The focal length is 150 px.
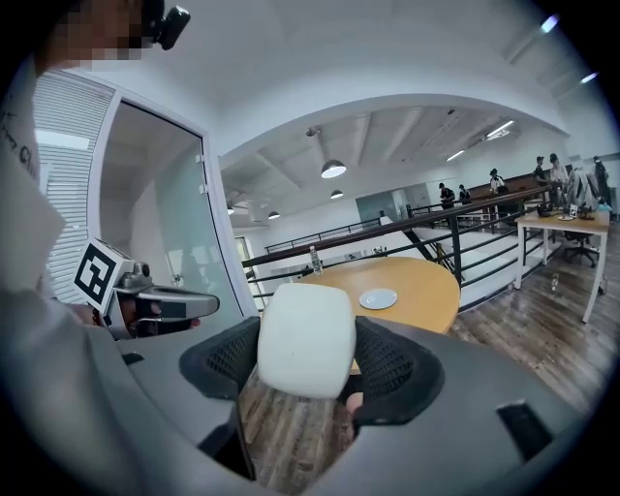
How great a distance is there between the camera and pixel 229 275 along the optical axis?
3.921ft

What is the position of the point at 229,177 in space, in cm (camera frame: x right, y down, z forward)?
(-244.8, -206.6, 388.0)

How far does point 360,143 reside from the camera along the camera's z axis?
404.0 cm

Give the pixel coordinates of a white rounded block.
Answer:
(305, 338)

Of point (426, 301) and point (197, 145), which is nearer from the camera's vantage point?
point (426, 301)

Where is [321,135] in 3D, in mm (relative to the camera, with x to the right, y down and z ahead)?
(301, -2985, 3392)

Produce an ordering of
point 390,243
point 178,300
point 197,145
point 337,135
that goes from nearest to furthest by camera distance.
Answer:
point 178,300, point 197,145, point 337,135, point 390,243

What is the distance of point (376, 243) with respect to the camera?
622.2 centimetres

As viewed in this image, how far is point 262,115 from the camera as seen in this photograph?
112.3 cm

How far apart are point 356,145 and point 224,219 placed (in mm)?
4942

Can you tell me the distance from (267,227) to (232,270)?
621.0 centimetres

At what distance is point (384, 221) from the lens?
18.477 ft

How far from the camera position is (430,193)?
5.393 metres

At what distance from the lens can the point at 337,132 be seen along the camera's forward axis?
3412 mm

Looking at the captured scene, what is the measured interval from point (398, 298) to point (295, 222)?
21.800 feet

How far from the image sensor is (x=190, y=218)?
1.025 meters

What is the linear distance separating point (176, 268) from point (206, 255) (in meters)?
0.269

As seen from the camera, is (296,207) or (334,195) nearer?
(334,195)
